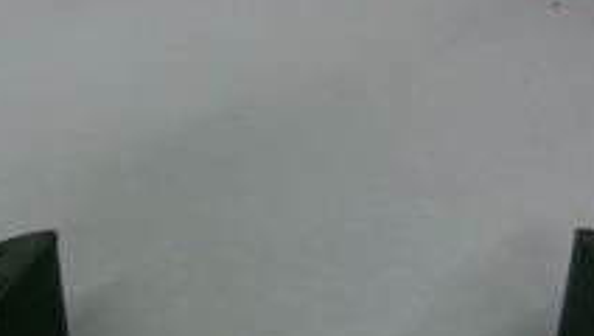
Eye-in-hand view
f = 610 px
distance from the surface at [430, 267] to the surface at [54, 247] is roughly 6.3 cm
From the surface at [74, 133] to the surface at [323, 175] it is 5.1 cm.
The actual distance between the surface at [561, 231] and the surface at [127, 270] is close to 8.0 cm.
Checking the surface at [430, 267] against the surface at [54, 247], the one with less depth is the surface at [54, 247].
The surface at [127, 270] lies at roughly 10.5 cm from the camera.
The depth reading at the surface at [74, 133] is 12.1 cm.
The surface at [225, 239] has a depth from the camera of 10.9 cm.
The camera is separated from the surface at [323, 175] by 11.8 cm.
